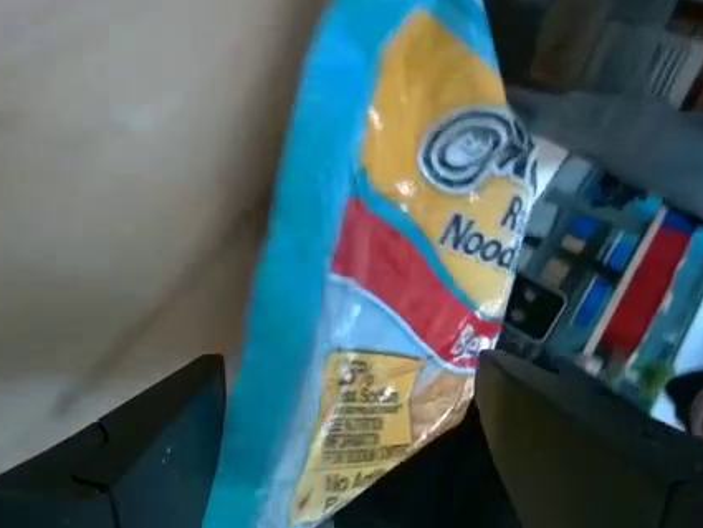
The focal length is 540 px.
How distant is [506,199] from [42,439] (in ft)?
0.38

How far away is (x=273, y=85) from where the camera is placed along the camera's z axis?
0.332 ft

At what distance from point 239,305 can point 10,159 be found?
0.223 ft

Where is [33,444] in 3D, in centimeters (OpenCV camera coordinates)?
(-5.6, 3.2, 8.8)

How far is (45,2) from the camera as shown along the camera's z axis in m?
0.06

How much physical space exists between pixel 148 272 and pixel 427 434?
0.09 m

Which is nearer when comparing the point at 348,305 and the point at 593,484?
the point at 593,484

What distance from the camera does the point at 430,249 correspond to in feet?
0.42

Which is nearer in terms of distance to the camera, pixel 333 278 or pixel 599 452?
pixel 599 452

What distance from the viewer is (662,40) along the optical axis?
0.13 m

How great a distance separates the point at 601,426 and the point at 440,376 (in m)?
0.07

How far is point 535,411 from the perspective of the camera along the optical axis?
0.09 m

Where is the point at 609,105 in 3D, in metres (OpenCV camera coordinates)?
(0.067, -0.042, 0.149)

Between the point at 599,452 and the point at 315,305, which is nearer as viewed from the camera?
the point at 599,452

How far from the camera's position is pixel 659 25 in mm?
134

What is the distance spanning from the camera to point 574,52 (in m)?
0.15

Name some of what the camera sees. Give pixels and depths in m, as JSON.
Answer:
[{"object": "packet", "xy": [402, 254], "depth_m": 0.120}]

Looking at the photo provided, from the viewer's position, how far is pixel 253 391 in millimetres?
100
